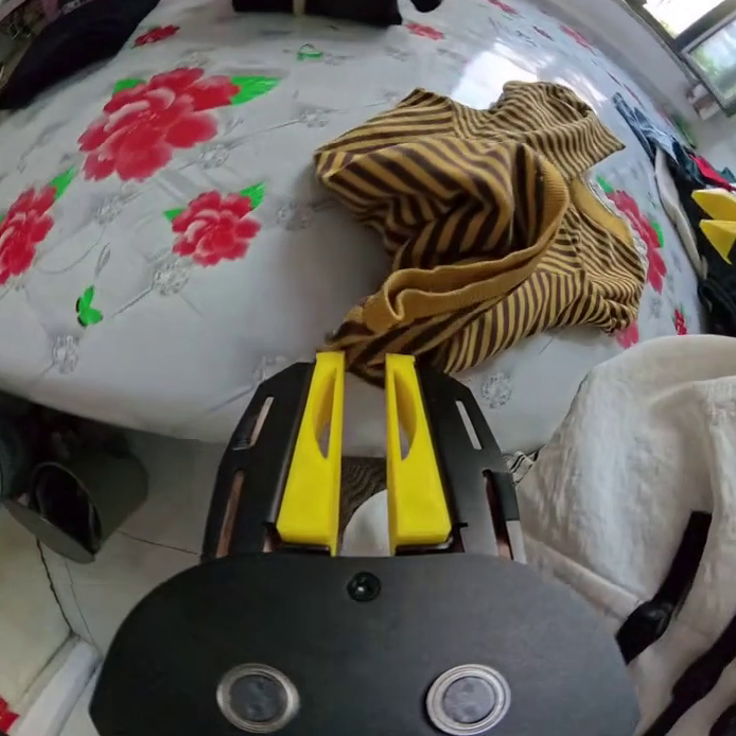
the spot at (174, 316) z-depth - 24.2 cm
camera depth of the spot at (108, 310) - 22.6 cm
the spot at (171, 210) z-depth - 25.3 cm
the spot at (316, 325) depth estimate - 27.4 cm
